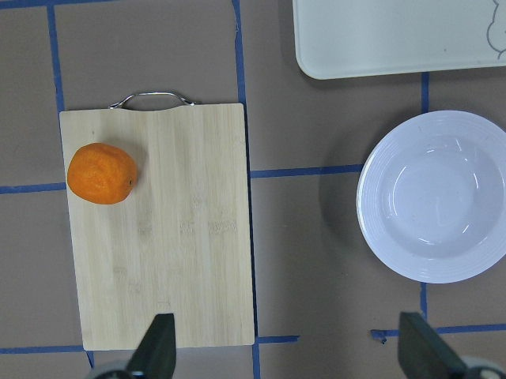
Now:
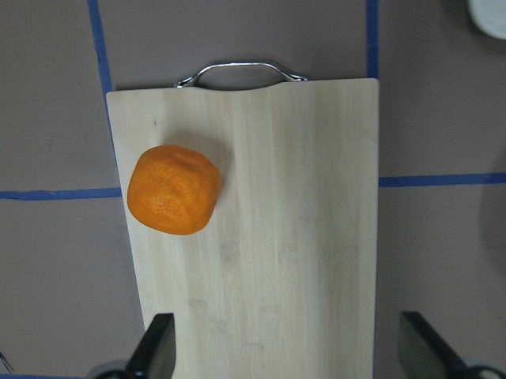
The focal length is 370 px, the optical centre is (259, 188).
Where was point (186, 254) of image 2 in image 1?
[111, 229]
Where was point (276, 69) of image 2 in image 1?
[177, 97]
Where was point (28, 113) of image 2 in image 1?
[1, 126]
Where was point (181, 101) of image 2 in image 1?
[112, 117]
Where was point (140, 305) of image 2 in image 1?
[74, 274]
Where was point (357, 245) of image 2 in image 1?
[236, 219]
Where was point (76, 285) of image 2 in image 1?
[24, 263]
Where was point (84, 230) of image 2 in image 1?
[35, 215]
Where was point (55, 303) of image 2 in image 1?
[5, 280]
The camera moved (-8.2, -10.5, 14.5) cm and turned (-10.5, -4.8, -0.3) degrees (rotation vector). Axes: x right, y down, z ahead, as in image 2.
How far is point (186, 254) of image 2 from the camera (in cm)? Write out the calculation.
In image 1: (111, 229)
Lens distortion: small
Without the rotation = (111, 229) rotated by (10.5, 4.8, 0.3) degrees = (146, 160)
Shift in y = 160 − 254 = -94 px
Pixels from centre = 160 − 188 = -28 px
Depth = (focal length × move down − pixels from centre × move ahead) / shift = (370 × (-10.5) − (-28) × 14.5) / (-94) = (-3885 − (-406)) / (-94) = -3479 / (-94) = 37.0 cm
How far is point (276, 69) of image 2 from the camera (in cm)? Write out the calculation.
In image 1: (177, 97)
Lens distortion: small
Without the rotation = (177, 97) rotated by (10.5, 4.8, 0.3) degrees = (206, 22)
Shift in x = 206 − 276 = -70 px
Pixels from centre = 206 − 259 = -53 px
Depth = (focal length × move right − pixels from centre × move ahead) / shift = (370 × (-8.2) − (-53) × 14.5) / (-70) = (-3034 − (-768.5)) / (-70) = -2265.5 / (-70) = 32.4 cm
